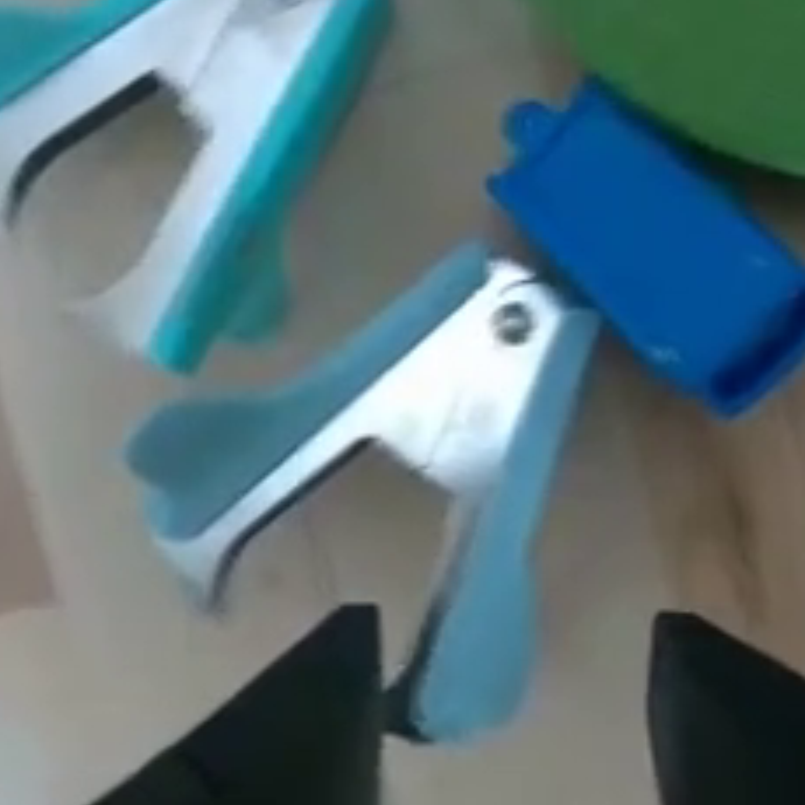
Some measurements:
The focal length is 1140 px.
Want the blue block at (663, 253) farther from the image centre? Push it from which side, right or left?
Left
Which way should the blue block at (663, 253) slide to reach the nearer side edge of the photo, right or left?
Right
